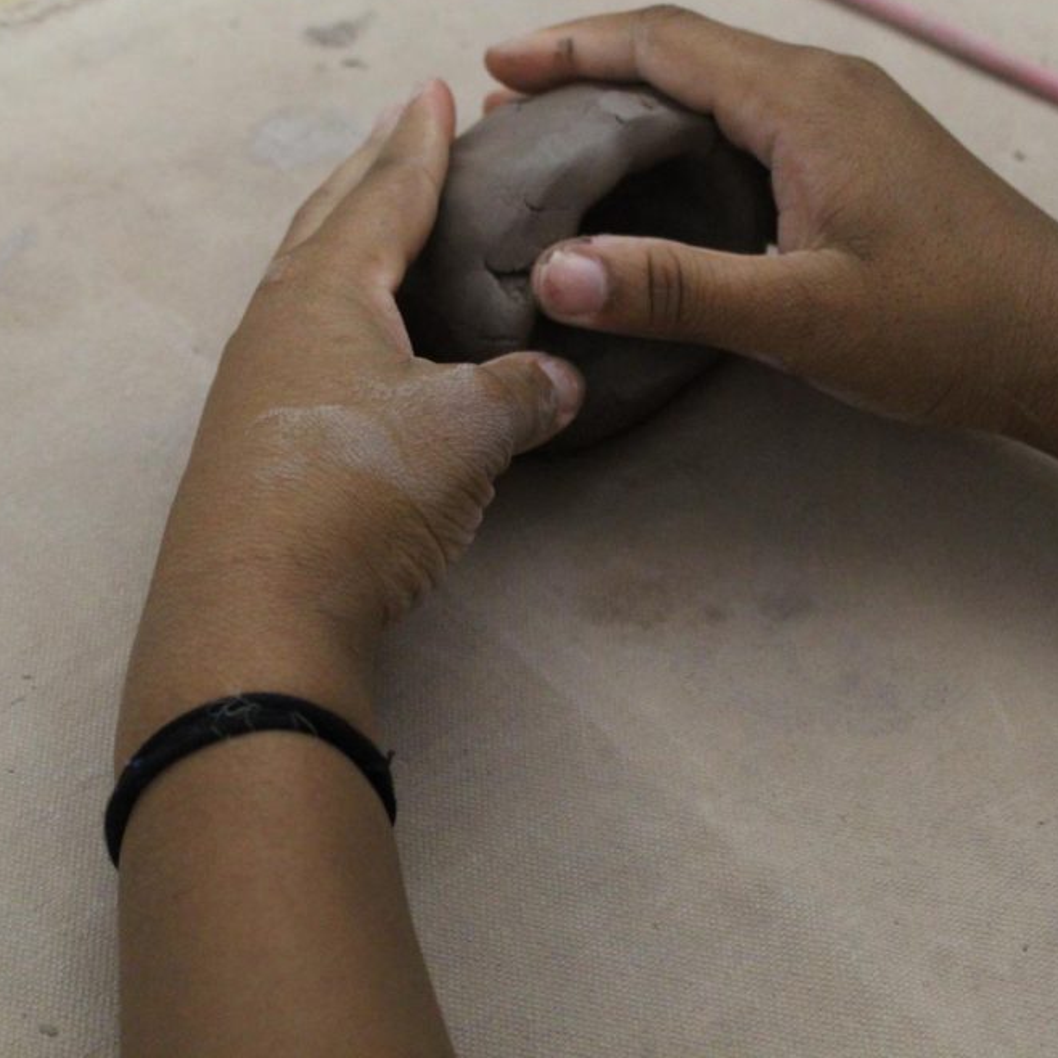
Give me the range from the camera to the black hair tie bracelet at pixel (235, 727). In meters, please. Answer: 0.446 m.
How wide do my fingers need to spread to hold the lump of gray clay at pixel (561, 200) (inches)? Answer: 3.3 in.
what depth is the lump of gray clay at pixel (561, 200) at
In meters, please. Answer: 0.540 m.
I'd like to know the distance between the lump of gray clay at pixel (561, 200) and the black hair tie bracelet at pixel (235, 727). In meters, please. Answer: 0.166 m.
